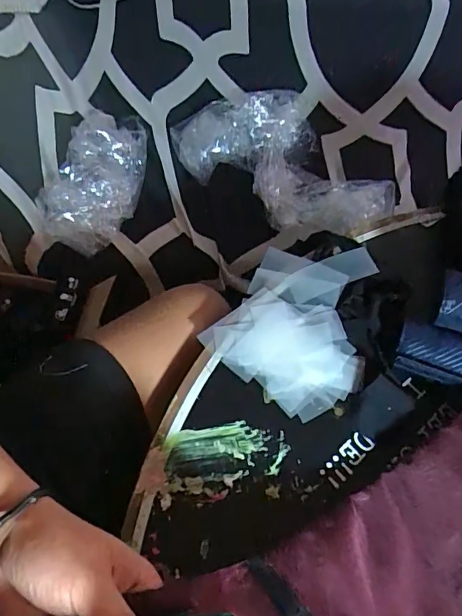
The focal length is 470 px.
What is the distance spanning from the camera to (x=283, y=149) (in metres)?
1.014

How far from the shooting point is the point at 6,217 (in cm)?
97.2

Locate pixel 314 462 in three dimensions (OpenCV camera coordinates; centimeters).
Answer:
(8.0, 14.8, 45.3)

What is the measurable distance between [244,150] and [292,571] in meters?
0.858

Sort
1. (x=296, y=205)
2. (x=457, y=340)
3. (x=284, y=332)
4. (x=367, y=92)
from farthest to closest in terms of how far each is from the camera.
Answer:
1. (x=367, y=92)
2. (x=296, y=205)
3. (x=284, y=332)
4. (x=457, y=340)

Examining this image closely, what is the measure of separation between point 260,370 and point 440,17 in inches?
39.11

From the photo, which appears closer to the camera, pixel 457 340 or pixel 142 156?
pixel 457 340

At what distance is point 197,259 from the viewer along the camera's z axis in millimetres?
964

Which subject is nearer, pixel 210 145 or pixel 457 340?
pixel 457 340

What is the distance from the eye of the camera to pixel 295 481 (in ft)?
1.454

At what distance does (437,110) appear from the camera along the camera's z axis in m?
1.111

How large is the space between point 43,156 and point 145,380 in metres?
0.704

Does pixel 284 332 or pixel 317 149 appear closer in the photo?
pixel 284 332

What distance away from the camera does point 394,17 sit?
1.046 metres

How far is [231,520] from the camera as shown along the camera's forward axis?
42.7 centimetres

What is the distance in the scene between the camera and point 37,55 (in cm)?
98.8

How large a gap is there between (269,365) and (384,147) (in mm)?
838

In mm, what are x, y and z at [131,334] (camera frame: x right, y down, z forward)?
(-114, 31, 539)

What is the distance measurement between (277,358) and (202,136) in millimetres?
648

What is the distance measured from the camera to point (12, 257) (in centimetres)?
100.9

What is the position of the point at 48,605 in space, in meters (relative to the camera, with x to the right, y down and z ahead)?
(-0.101, 0.165, 0.262)

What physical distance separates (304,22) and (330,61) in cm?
10.3

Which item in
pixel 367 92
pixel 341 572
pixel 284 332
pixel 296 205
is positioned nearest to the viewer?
pixel 341 572
